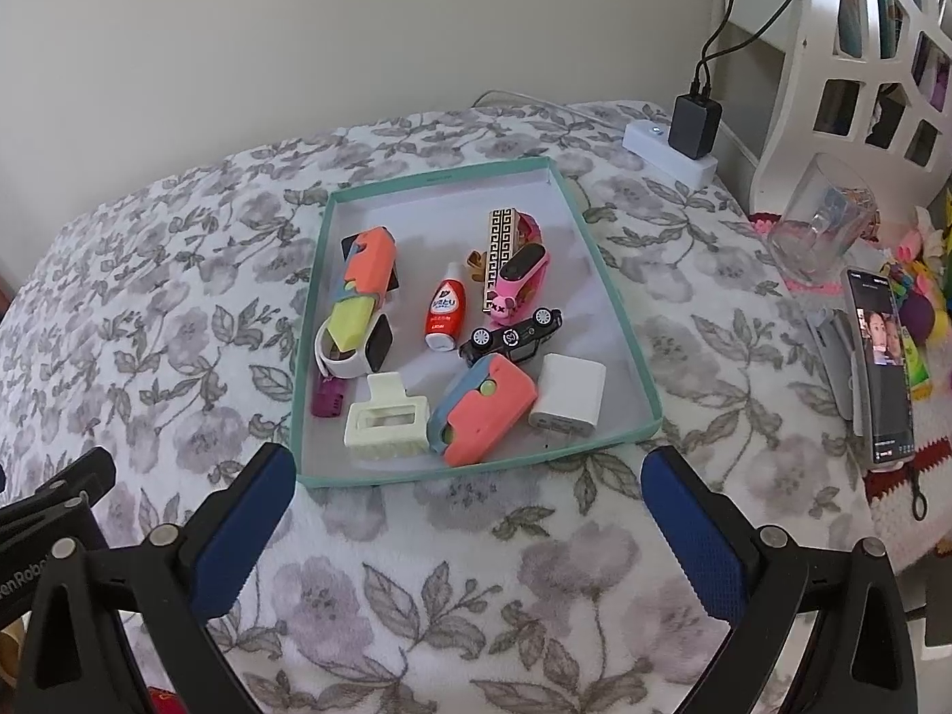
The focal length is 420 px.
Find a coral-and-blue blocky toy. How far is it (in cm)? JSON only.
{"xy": [482, 420], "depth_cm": 23.6}
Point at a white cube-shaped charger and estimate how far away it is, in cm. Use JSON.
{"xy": [568, 403], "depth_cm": 23.9}
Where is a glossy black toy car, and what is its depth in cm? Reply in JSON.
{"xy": [512, 338], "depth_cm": 26.7}
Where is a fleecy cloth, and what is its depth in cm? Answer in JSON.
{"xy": [526, 579], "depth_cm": 20.4}
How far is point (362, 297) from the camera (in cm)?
27.6
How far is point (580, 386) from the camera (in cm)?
24.4
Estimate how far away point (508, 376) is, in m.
0.240
